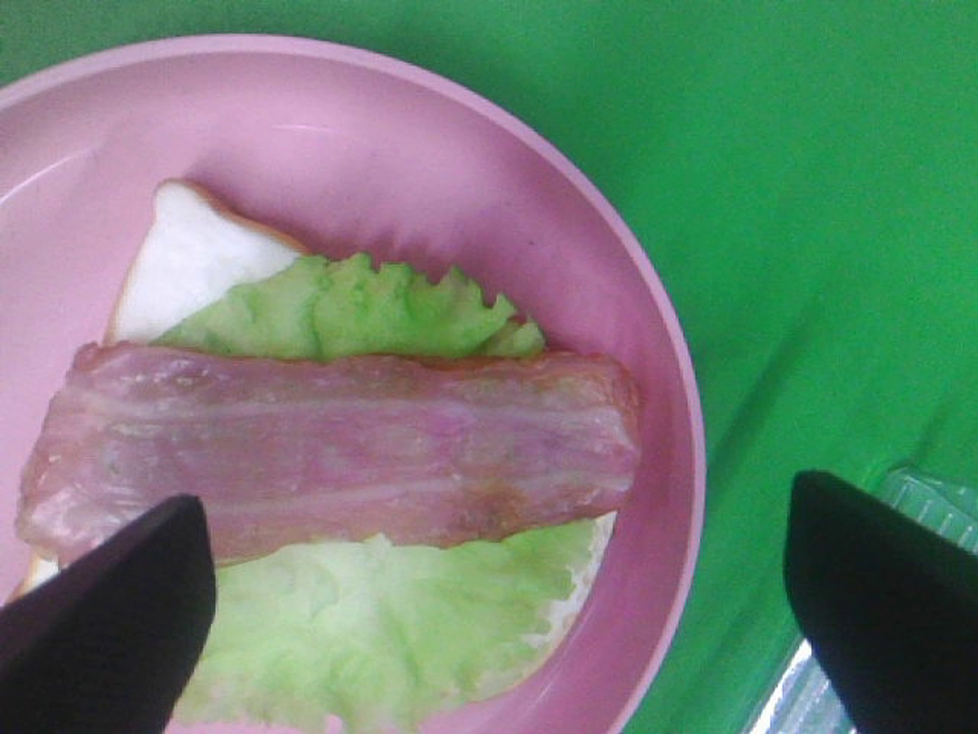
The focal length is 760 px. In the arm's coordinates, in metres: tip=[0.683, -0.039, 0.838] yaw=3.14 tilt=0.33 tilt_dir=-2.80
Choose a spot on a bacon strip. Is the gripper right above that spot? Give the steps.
Bacon strip: pixel (430, 451)
Going straight down, the gripper lands at: (411, 422)
Error right in the image ~ 0.004 m
Error up in the image ~ -0.007 m
Image right, in the arm's axes = (cos(yaw), sin(yaw)) = (cos(3.14), sin(3.14)) = (-1.000, 0.002)
Image up, in the arm's axes = (-sin(yaw), cos(yaw)) = (-0.002, -1.000)
Move = error right * image right + error up * image up = 0.004 * (-1.000, 0.002) + (-0.007) * (-0.002, -1.000) = (-0.004, 0.007) m
Target = tip + move = (0.683, -0.039) + (-0.004, 0.007) = (0.679, -0.032) m
Length of the move = sqrt((-0.004)**2 + 0.007**2) = 0.008 m
Lined up (within 0.02 m)? 0.008 < 0.02, so yes
